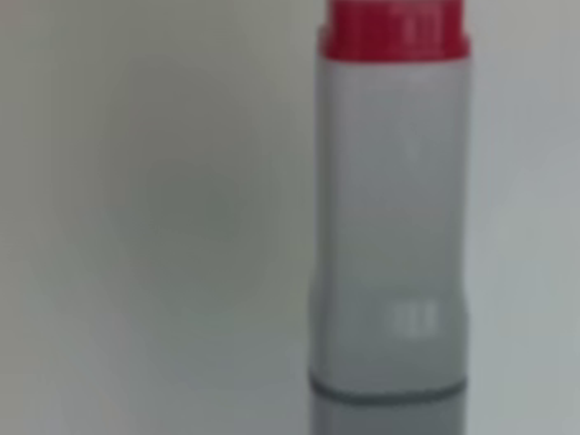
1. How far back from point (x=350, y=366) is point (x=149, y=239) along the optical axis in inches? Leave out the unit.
2.4
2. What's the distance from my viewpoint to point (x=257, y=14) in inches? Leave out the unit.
5.1
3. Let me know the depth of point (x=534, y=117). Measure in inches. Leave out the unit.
5.2
